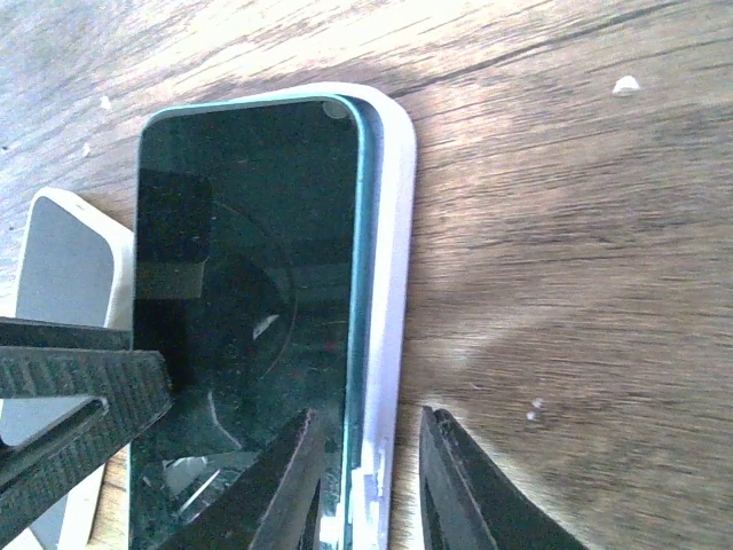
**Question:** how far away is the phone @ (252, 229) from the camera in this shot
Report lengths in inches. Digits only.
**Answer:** 4.6

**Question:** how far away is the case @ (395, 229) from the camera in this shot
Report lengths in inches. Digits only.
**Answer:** 4.0

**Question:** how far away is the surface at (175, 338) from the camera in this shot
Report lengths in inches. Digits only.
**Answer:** 5.1

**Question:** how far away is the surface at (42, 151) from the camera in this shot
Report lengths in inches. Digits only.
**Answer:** 8.2

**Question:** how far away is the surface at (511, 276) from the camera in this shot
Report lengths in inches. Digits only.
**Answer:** 3.8

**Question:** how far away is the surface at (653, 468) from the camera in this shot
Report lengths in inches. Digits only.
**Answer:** 3.3

